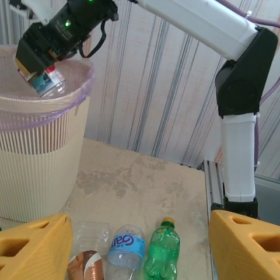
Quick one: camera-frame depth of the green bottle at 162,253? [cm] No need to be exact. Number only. 43
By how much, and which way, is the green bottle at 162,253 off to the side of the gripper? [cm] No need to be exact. right 5
